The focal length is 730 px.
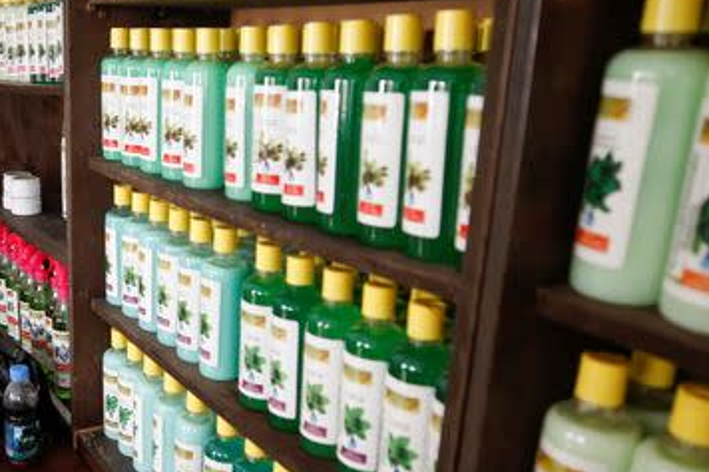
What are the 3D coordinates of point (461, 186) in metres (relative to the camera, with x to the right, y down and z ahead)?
(0.10, -0.05, 0.83)

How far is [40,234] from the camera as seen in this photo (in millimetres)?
1760

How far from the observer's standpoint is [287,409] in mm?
1055

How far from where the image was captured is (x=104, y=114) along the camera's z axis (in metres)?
1.41

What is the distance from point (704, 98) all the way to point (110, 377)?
1.22 m

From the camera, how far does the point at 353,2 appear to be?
4.37ft

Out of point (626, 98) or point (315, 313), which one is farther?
point (315, 313)

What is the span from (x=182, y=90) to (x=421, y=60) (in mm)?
437

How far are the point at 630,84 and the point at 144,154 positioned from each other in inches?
33.7

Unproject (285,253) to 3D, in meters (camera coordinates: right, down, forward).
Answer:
(-0.11, 0.03, 1.13)

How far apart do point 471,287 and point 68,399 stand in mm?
1281

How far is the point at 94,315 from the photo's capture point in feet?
5.07

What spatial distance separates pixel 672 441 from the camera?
0.73 metres

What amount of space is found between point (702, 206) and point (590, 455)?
0.25 m

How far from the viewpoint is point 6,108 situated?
2433 millimetres

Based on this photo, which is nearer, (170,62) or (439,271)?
(439,271)

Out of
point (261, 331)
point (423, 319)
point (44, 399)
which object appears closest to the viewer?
point (423, 319)

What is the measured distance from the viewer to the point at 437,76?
2.76 ft

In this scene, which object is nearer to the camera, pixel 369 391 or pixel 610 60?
pixel 610 60

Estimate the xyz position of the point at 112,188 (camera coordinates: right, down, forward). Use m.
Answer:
(-0.52, -0.11, 1.51)

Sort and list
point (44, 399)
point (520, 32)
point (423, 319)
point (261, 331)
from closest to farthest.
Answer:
point (520, 32) → point (423, 319) → point (261, 331) → point (44, 399)

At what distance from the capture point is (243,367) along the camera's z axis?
1.11 m

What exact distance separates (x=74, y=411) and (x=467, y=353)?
115 centimetres
